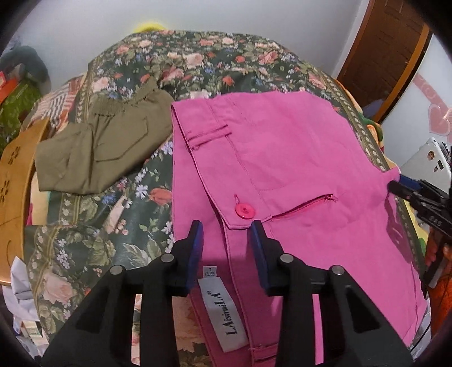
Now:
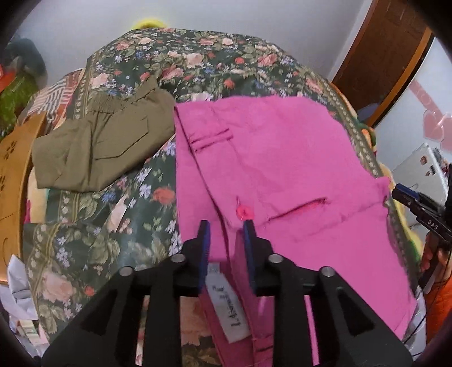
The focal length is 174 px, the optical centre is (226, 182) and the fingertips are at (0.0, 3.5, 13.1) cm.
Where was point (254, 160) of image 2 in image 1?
[254, 156]
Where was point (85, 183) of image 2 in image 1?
[85, 185]
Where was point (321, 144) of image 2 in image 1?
[325, 139]
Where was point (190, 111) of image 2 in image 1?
[187, 108]
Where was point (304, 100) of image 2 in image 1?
[307, 95]
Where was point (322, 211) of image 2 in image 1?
[328, 208]
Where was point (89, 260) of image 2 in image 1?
[89, 262]
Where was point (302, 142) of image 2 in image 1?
[306, 137]
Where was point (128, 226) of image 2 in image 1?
[124, 227]
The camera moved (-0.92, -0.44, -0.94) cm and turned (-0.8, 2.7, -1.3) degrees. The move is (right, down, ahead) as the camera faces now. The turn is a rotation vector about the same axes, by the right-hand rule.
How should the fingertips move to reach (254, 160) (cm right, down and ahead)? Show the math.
In image 1: (254, 156)
Lens distortion: small
With the camera's turn undone = (254, 156) rotated by (0.8, -2.7, 1.3) degrees = (246, 154)
Parallax in x = 246 − 254 = -8 px, too small to triangulate
Depth by eye ≈ 18.7 cm
Right of the camera = (x − centre x) × depth / focal length = (254 − 226) × 18.7 / 174 = 3.0 cm
Down from the camera = (y − centre y) × depth / focal length = (160 − 182) × 18.7 / 174 = -2.4 cm
From the fingertips = (right, down, depth) − fingertips = (3.0, -2.4, 18.7) − (0.0, 3.5, 13.1) = (3.0, -5.9, 5.6) cm
Would closing now pinch that exact spot? no
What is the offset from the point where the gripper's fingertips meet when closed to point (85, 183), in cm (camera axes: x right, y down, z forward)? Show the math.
In image 1: (85, 185)
Lens distortion: too large to triangulate
Depth by eye ≈ 21.5 cm
Right of the camera ≈ -23.2 cm
Down from the camera ≈ 0.2 cm
From the fingertips = (right, down, depth) − fingertips = (-23.2, 0.2, 21.5) − (0.0, 3.5, 13.1) = (-23.2, -3.3, 8.4) cm
Would closing now pinch that exact spot? no
